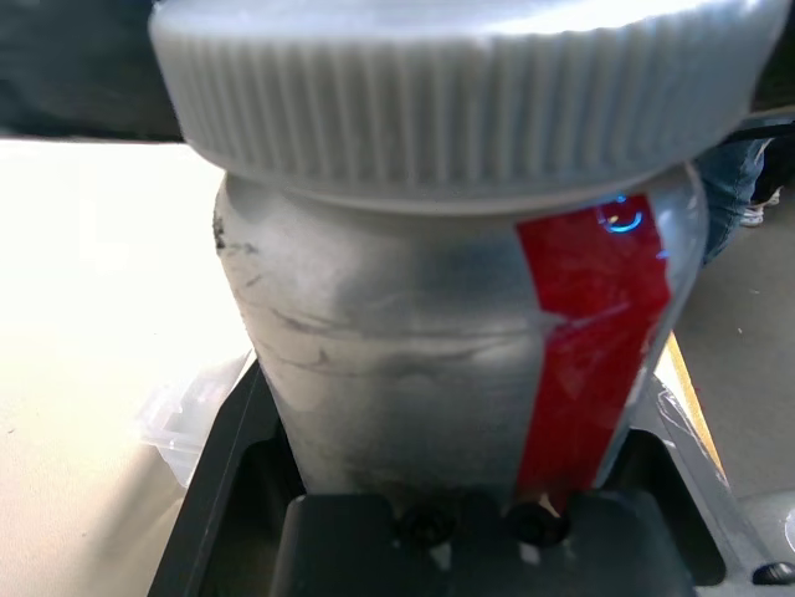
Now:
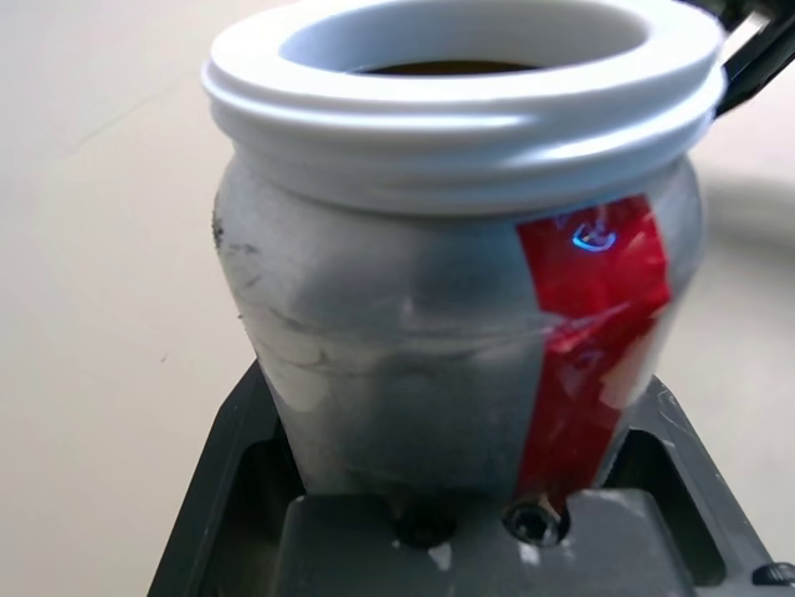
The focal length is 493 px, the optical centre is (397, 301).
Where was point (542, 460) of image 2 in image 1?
on the gripper
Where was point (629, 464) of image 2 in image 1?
on the gripper
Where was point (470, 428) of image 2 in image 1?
moved
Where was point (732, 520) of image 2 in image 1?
on the gripper
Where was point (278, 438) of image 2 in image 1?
on the gripper
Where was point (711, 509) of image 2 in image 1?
on the gripper
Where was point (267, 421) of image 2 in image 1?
on the gripper
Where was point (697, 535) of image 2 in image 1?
on the gripper
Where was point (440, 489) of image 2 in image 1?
on the gripper
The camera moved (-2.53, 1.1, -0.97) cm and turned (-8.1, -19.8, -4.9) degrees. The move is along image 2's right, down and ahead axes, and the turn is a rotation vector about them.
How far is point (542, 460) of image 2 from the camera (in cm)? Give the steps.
Match in image 1: it moves with the camera, so can't triangulate
Estimated depth ≈ 6.7 cm
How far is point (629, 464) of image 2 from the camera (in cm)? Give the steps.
Match in image 1: it moves with the camera, so can't triangulate
Estimated depth ≈ 8.2 cm
